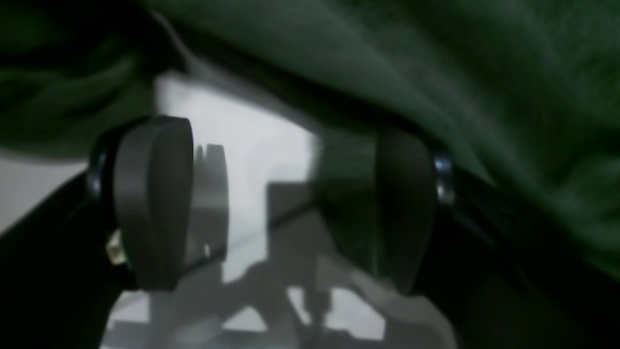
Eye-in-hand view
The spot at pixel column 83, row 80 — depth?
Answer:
Looks like 5.3 inches.
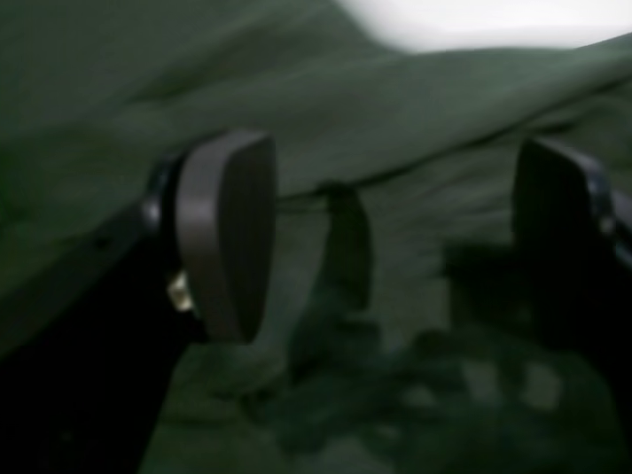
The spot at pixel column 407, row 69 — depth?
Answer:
Looks like 6.9 inches.
